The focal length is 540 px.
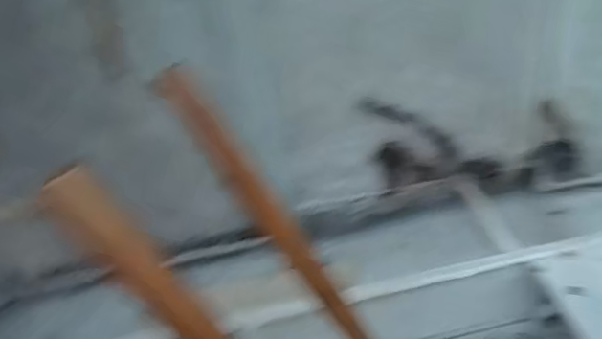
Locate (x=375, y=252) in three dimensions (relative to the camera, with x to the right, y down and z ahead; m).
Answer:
(0.332, 0.364, 2.355)

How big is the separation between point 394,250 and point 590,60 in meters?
1.13

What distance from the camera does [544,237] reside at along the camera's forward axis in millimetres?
2249

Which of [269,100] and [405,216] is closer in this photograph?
[269,100]

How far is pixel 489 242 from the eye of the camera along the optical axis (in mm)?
2215

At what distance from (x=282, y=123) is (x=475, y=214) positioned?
882mm

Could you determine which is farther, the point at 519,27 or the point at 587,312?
the point at 519,27

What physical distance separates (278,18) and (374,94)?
1.479 ft

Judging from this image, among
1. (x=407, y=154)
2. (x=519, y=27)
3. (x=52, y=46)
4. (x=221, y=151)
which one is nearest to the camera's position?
(x=221, y=151)

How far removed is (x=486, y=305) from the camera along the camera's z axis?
1.85 meters

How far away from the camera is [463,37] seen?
1.98 m

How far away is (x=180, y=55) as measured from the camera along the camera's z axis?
1867 mm

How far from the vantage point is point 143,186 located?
2044 mm

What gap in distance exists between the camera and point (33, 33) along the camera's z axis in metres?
1.63

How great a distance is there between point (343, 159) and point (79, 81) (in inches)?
36.74

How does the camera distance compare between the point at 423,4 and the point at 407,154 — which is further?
the point at 407,154

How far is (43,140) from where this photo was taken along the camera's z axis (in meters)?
1.74

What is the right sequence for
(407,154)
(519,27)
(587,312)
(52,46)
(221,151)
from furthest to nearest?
(407,154) → (519,27) → (52,46) → (587,312) → (221,151)

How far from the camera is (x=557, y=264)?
5.722 ft

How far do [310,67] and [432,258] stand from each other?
98.0cm

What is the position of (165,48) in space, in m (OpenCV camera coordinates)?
(-0.407, -0.379, 1.844)

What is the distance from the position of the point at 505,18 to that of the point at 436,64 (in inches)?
12.13

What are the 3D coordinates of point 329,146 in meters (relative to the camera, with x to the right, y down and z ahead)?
(0.123, -0.088, 2.169)
